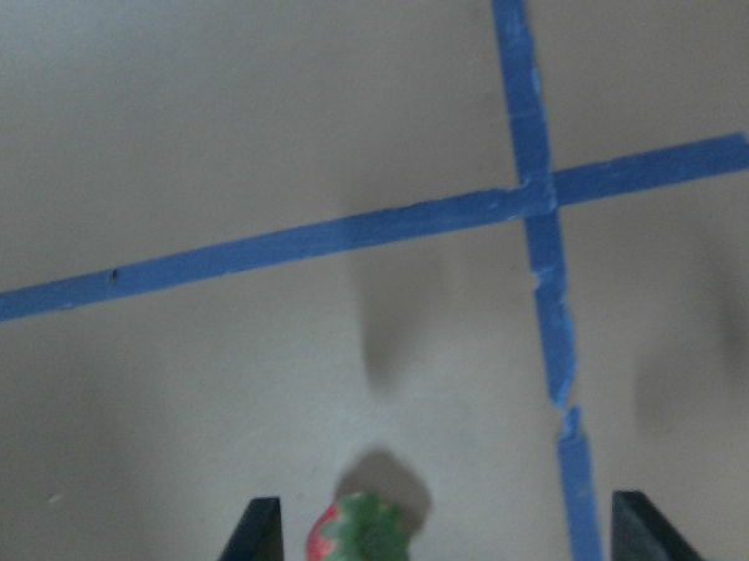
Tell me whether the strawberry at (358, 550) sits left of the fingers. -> yes
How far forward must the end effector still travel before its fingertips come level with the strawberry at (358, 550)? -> approximately 1.3 centimetres
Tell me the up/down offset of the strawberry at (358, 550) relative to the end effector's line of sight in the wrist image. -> 1.8 centimetres down
